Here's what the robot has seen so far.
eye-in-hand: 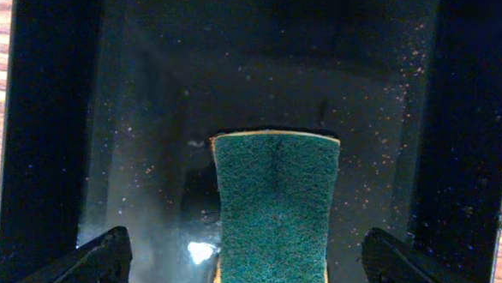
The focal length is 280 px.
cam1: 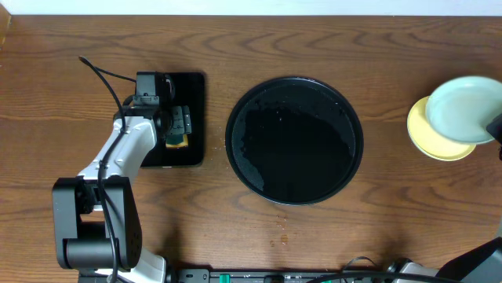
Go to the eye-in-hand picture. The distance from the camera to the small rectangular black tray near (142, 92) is 14.1 centimeters.
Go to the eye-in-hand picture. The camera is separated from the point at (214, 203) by 14.2 centimeters.
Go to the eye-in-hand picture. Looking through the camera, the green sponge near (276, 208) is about 13.4 centimeters away.
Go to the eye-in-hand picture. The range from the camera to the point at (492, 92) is 10.9 centimeters.
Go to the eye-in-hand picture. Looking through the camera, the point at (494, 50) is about 11.0 centimeters away.
